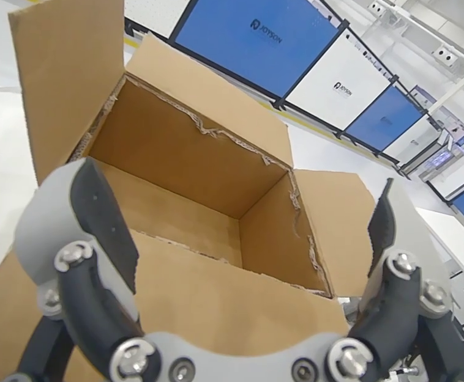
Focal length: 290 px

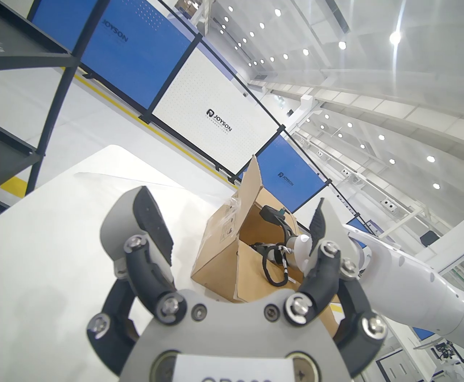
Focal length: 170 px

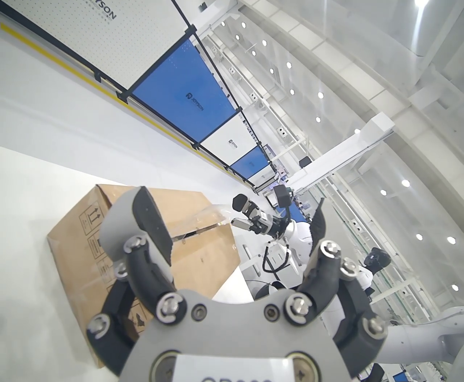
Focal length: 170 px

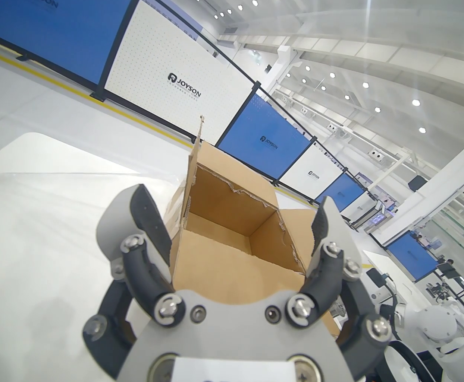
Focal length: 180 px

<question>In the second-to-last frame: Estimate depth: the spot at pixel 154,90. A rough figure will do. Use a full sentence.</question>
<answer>The z-distance from the camera to the spot at pixel 154,90 is 2.1m.</answer>
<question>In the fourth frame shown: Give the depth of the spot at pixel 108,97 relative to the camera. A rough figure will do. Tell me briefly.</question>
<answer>The depth at the spot at pixel 108,97 is 2.0m.</answer>
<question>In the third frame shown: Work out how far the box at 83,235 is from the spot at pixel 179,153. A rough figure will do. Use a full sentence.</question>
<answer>The estimated distance from the spot at pixel 179,153 to the box at 83,235 is 2.5m.</answer>
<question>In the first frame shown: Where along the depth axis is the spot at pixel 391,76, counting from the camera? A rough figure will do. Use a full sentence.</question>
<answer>From where the picture was taken, the spot at pixel 391,76 is about 3.5m away.</answer>
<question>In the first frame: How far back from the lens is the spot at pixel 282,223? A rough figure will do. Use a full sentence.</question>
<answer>The distance between the lens and the spot at pixel 282,223 is 0.5m.</answer>
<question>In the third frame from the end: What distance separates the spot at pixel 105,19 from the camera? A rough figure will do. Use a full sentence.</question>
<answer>From where the picture was taken, the spot at pixel 105,19 is about 1.6m away.</answer>
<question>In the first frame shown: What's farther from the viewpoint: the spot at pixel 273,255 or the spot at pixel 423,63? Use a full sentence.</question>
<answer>Between the spot at pixel 273,255 and the spot at pixel 423,63, the more distant from the lens is the spot at pixel 423,63.</answer>
